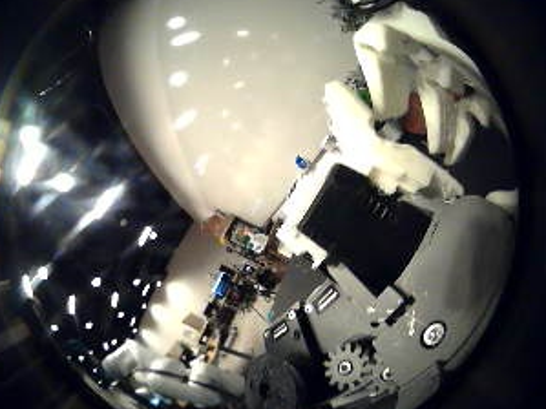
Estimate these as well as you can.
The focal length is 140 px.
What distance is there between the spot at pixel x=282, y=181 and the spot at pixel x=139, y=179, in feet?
I'd say 14.3ft.

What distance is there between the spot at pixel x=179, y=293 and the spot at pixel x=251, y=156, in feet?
I'd say 22.4ft.

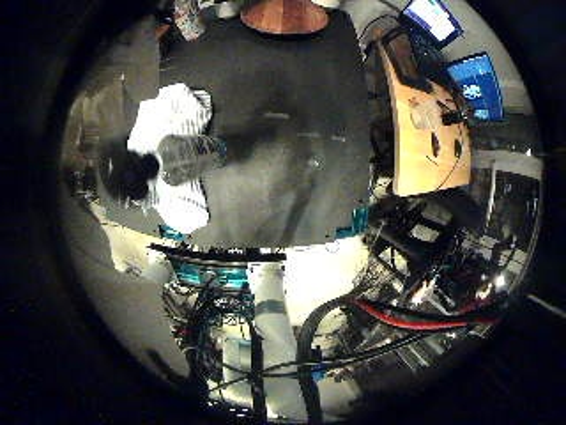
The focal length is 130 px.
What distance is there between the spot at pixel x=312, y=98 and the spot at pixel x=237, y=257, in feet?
I'd say 1.8ft.

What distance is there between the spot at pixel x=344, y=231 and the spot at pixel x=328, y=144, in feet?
I'd say 0.8ft.

